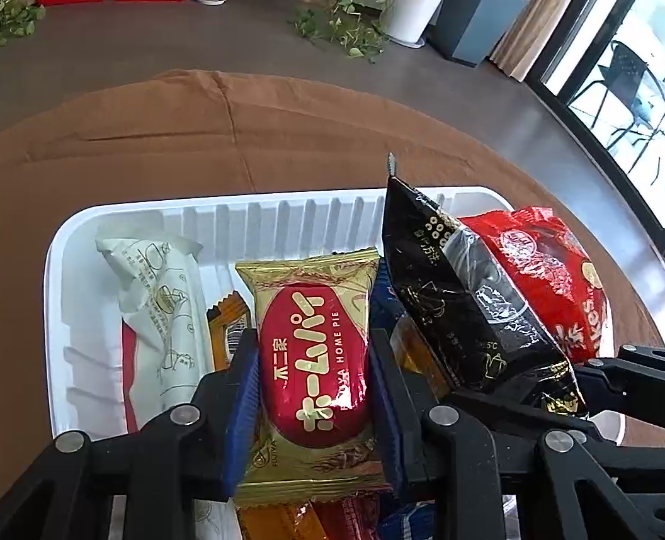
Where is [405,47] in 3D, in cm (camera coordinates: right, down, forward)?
(40.5, -116.7, 177.3)

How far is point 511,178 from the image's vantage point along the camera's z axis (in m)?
0.342

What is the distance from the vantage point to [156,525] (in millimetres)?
48

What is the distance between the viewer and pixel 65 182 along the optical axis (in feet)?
0.597

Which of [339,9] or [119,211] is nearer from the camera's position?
[119,211]

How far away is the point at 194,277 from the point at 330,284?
0.056 m

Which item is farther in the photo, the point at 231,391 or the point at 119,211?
the point at 119,211

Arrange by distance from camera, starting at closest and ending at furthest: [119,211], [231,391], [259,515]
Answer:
[231,391] → [259,515] → [119,211]

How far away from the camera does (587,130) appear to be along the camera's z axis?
1.969 metres

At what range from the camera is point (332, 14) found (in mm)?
1577

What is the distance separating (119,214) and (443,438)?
0.158 m

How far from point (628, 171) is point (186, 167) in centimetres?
261.0

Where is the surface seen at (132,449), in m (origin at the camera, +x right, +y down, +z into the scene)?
(-0.043, 0.040, 0.069)

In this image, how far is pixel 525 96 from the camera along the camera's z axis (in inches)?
81.38

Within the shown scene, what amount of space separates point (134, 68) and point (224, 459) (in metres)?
1.291

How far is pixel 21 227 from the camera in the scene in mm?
158

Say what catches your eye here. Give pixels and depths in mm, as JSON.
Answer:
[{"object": "white packet", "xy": [162, 318], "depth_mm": 131}, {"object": "white ribbed tray", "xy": [64, 243], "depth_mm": 142}]

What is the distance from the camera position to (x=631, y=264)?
141.9 cm
